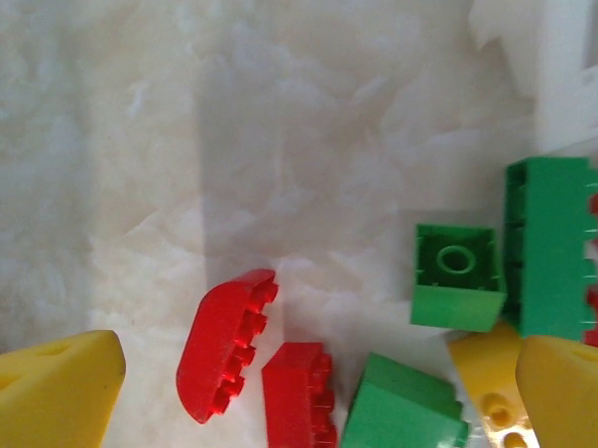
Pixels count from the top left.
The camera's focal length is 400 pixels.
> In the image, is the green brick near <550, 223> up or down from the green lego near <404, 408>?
Up
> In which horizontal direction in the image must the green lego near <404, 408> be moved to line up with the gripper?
Left
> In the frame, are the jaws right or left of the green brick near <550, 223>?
Left
